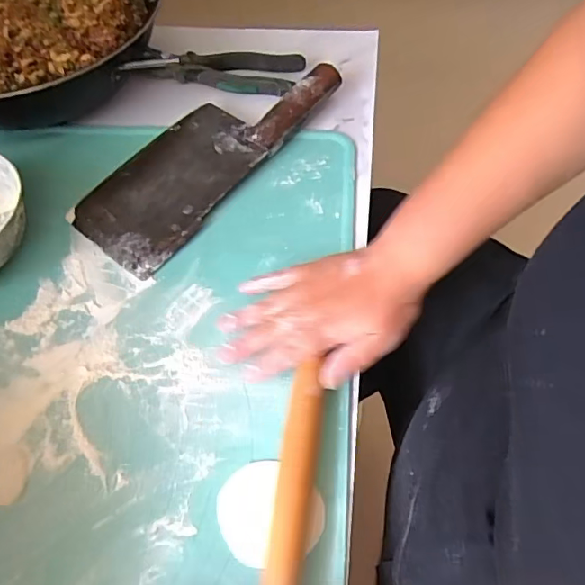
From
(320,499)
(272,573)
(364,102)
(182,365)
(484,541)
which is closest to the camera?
(484,541)

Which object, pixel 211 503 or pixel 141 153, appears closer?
pixel 211 503

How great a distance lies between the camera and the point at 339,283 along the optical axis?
37.7 cm

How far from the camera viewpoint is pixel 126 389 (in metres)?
0.389

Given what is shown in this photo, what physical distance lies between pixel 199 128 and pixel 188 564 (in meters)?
0.400

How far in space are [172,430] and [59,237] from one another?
0.725ft

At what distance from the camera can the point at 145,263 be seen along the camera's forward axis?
17.62 inches

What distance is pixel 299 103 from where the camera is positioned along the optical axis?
0.508 meters

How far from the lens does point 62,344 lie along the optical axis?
0.410 m

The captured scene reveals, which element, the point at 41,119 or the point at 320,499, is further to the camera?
the point at 41,119

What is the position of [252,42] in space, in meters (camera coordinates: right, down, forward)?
(-0.050, -0.313, 0.638)

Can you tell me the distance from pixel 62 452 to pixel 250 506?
0.467 ft

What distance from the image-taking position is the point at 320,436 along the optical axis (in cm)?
35.2

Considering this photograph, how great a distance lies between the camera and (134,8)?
55.2 centimetres

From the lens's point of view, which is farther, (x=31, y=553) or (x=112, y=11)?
(x=112, y=11)

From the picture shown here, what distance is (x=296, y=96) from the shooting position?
513mm

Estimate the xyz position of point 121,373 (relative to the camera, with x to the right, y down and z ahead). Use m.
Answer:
(-0.132, 0.063, 0.396)

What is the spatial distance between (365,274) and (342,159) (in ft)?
0.585

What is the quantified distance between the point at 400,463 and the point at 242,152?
1.052 feet

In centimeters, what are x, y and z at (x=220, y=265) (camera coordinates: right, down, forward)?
(-6.3, -2.4, 44.7)

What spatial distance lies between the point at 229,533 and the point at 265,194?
0.968 feet

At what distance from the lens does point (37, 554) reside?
0.334m

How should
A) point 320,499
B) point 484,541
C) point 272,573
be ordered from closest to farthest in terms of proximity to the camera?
1. point 484,541
2. point 272,573
3. point 320,499
